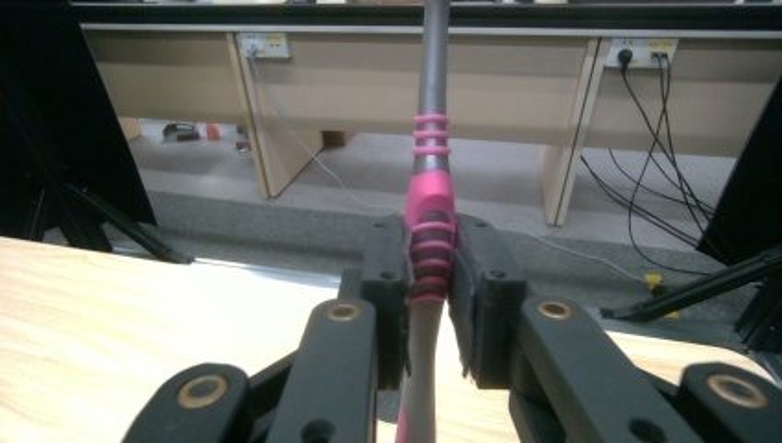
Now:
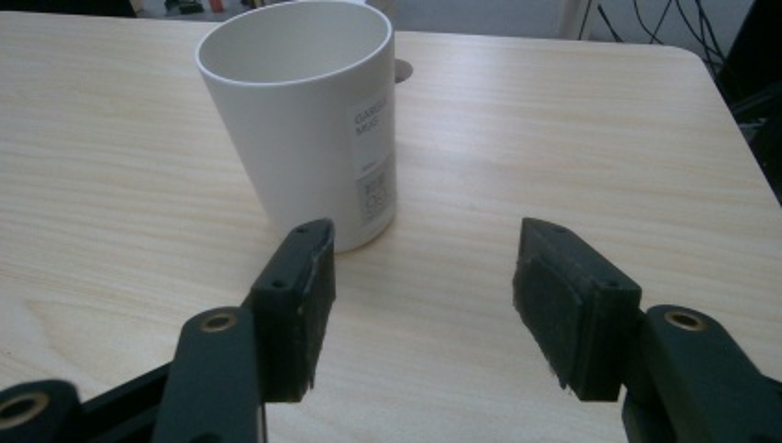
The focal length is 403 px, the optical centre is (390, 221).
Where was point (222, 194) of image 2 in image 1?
out of view
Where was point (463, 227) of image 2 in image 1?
out of view
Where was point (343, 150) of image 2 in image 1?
out of view
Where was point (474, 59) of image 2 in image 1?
hidden
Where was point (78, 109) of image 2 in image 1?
out of view
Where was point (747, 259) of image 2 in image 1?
out of view
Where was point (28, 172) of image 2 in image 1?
out of view
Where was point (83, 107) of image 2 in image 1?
out of view
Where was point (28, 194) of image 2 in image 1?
out of view
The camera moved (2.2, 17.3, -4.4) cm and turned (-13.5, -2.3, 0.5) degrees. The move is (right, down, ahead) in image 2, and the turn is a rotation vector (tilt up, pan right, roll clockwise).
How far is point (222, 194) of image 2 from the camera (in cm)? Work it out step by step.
In image 1: out of view, so can't triangulate
Depth by eye ≈ 24.3 cm
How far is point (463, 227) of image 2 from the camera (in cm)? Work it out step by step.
In image 1: out of view, so can't triangulate
Depth by eye ≈ 21.4 cm
